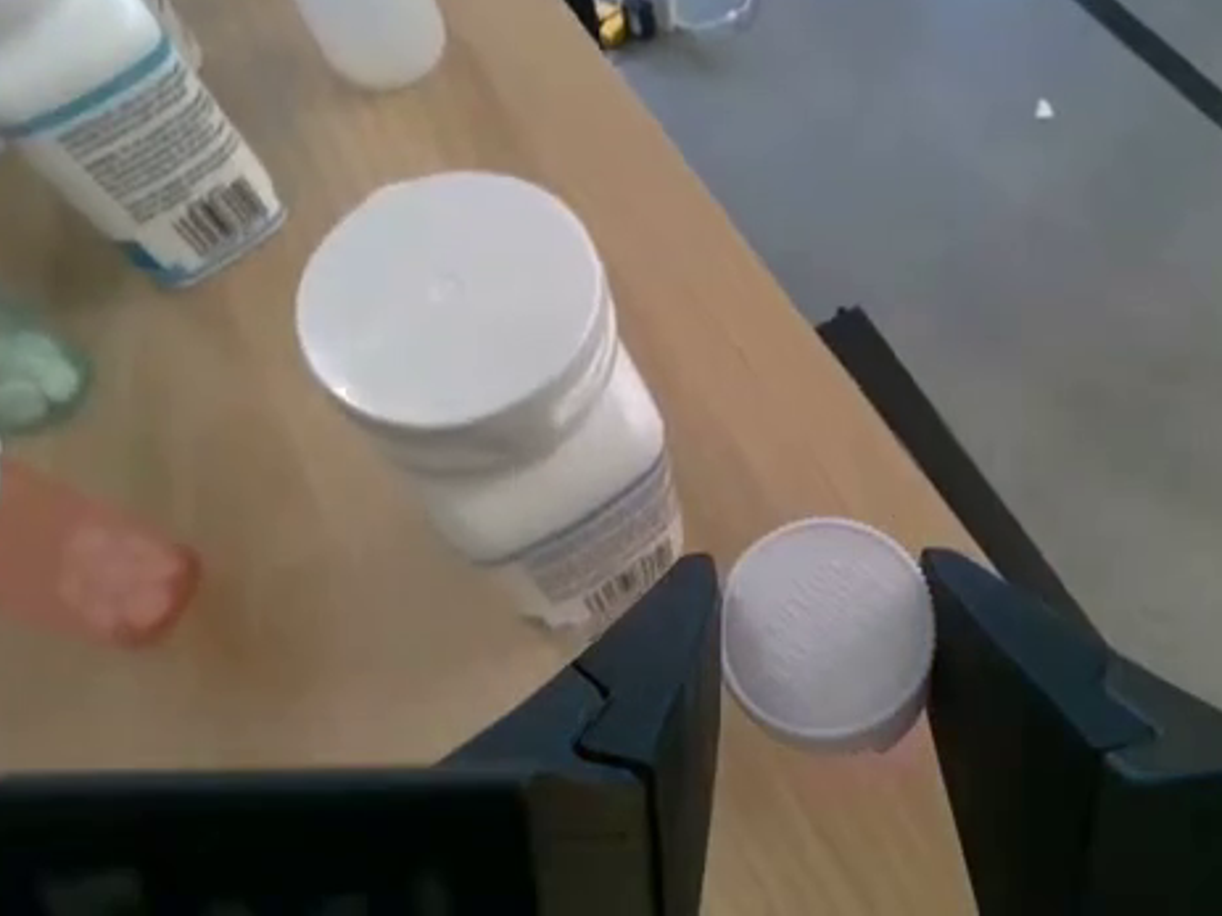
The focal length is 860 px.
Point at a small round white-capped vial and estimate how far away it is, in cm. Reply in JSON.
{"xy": [824, 624], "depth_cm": 9.5}
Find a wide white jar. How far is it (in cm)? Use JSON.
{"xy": [494, 386], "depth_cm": 10.3}
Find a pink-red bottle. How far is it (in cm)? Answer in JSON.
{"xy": [43, 558], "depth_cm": 14.1}
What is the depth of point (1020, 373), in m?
1.309
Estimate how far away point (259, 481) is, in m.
0.187
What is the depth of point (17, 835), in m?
0.035
